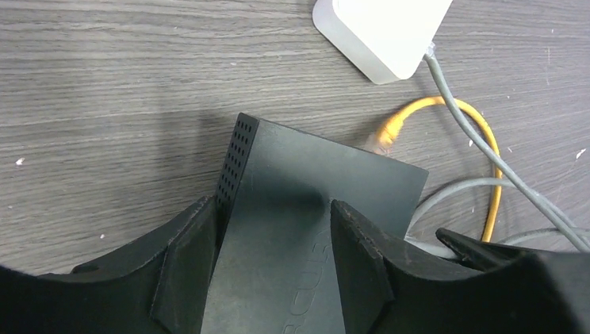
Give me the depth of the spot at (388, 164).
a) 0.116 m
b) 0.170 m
b
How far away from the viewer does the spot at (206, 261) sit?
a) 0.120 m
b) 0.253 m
a
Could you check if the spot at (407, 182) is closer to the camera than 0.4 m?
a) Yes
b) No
a
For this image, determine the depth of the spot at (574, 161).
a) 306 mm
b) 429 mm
b
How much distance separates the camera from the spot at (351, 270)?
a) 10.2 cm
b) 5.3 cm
a
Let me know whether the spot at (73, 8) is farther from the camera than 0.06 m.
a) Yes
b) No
a
